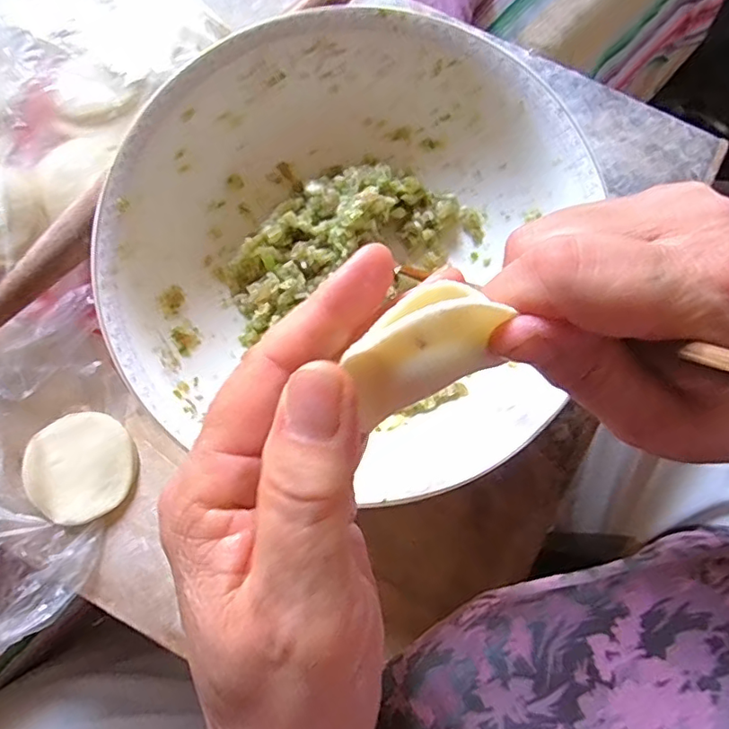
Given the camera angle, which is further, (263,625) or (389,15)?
(389,15)

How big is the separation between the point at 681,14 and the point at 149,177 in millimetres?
501

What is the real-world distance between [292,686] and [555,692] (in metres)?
0.103

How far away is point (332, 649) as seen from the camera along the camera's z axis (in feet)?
0.390

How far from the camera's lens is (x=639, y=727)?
17.5cm

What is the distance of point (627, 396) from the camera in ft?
0.500

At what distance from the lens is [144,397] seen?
23.0cm

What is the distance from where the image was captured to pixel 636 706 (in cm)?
17.6

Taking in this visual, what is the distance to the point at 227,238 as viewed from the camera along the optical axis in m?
0.300

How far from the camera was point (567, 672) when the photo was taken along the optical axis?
180 mm

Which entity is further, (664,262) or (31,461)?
(31,461)

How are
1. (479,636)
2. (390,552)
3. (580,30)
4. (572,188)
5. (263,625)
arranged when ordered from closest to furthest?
(263,625), (479,636), (572,188), (390,552), (580,30)

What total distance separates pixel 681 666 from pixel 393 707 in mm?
95

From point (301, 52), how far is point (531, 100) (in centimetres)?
11.2

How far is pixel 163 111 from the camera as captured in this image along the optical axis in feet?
0.851

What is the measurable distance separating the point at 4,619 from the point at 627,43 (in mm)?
587

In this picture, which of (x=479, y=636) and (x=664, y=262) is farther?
(x=479, y=636)

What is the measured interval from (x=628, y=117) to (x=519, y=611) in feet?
0.941

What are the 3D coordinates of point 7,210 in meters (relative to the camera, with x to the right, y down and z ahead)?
(-0.192, -0.083, 0.300)

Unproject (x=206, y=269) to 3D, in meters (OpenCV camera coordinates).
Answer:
(-0.082, -0.049, 0.290)

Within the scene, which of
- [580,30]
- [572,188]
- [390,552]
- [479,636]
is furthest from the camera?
[580,30]

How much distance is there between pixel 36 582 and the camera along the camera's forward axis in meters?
0.277

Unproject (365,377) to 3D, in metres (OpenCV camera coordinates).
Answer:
(0.000, 0.003, 0.147)
